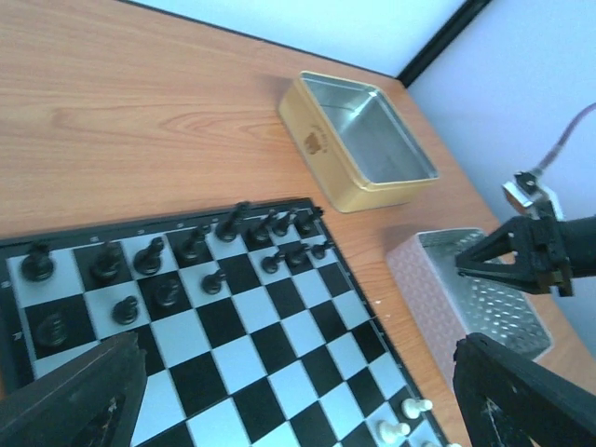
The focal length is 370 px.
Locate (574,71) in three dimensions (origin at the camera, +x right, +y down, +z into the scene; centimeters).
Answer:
(49.4, -27.1, 63.8)

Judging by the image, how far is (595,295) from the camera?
0.636m

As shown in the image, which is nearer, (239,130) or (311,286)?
(311,286)

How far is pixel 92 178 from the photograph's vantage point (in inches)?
11.37

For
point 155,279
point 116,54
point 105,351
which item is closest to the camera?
point 105,351

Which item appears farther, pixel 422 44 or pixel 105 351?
pixel 422 44

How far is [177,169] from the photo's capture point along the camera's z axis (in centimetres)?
34.1

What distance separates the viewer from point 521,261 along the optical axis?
0.354 m

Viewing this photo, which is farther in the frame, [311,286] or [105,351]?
[311,286]

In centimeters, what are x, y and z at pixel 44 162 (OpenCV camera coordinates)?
(-19.1, -4.7, 27.4)

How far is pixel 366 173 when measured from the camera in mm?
516

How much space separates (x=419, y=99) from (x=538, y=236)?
59.9cm

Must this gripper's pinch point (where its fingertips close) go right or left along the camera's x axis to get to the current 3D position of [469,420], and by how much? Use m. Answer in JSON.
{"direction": "right", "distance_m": 0.040}

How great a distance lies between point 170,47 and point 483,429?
1.576 feet

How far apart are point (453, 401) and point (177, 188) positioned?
34.5 centimetres

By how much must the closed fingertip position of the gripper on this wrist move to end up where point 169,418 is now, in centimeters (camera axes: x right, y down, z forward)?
(-7.6, 8.0, 11.8)

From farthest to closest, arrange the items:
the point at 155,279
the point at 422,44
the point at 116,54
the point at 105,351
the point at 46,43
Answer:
1. the point at 422,44
2. the point at 116,54
3. the point at 46,43
4. the point at 155,279
5. the point at 105,351

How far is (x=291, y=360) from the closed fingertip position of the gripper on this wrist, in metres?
0.195

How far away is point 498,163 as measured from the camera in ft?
2.424

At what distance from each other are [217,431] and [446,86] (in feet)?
2.709

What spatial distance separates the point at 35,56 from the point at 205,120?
15.8 centimetres

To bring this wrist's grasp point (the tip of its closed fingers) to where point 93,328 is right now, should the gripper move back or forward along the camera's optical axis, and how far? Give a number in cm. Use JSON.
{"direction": "forward", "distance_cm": 12.3}

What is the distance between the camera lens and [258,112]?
46.1 cm

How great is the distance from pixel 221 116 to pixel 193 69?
7.7 cm

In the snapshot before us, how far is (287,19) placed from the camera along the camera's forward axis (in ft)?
1.956

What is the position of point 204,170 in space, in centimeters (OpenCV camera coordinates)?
(-8.9, -5.3, 35.8)

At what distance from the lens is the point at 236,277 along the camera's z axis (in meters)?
0.291
